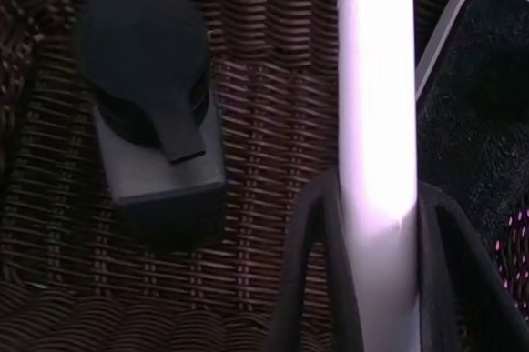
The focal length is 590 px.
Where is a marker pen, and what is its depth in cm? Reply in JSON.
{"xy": [378, 112], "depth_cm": 15.2}
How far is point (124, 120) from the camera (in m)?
0.158
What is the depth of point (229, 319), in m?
0.263
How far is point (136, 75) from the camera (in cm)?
14.9
